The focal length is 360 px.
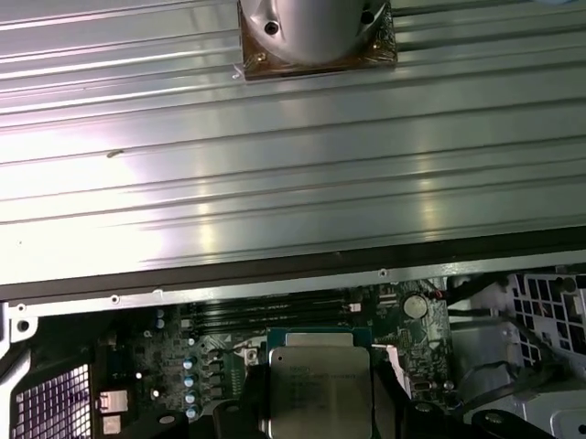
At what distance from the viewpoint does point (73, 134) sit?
1.266 ft

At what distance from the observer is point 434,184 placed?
1.194ft

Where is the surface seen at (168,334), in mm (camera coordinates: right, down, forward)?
(-112, 100, 328)

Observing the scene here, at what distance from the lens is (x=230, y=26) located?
0.390 metres

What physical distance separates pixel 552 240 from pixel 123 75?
1.358 ft

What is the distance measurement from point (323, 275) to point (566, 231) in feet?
0.414

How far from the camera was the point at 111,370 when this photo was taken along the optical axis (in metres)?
0.317

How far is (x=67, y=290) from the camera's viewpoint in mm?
186

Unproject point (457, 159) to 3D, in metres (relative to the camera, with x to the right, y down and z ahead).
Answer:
(0.168, -0.066, 0.365)

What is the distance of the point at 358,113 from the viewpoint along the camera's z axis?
1.225ft

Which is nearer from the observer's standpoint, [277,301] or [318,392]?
[318,392]

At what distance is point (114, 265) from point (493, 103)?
1.385ft

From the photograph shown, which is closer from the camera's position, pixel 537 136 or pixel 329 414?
pixel 329 414

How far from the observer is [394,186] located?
0.365 meters

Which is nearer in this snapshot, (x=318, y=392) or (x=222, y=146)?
(x=318, y=392)

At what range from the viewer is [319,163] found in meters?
0.371

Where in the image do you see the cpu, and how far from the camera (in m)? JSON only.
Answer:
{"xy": [315, 383], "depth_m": 0.150}

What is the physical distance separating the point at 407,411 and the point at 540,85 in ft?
1.294
